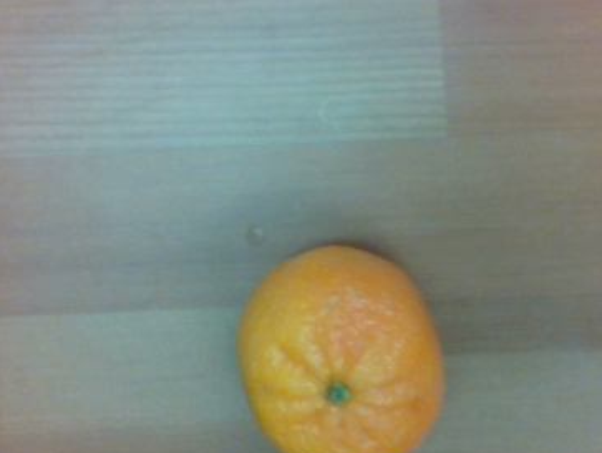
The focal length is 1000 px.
If you stretched a string from the spot at pixel 133,181 straight to the wooden coffee table near 450,85, how long would it be? Tell me briefly.
Best guess: 8.7 cm.

Tell me how far into the scene the wooden coffee table near 450,85 sits, measured from the camera. Tell me briefly.
Somewhere near 26.1 cm.

How far apart are the spot at pixel 256,236 and the spot at pixel 334,380 in real space, point to point? Tell me briefly.
Roughly 5.0 cm.

For this image, determine the depth of the spot at pixel 541,347. Tell me briefly.
Depth: 26.6 cm.

Estimate the camera's range to the spot at pixel 349,233. Answer in a sentence.
It's 26.5 cm away.

Need depth of the spot at pixel 436,223 from the camera. Answer in a sentence.
It's about 26.4 cm away.

Which lies at the greater depth: the spot at pixel 116,377 or the spot at pixel 334,380? Answer in a sentence.
My answer is the spot at pixel 116,377.

At what distance from the camera does the spot at pixel 133,181 appear? Tell me briefly.
Close to 26.6 cm.

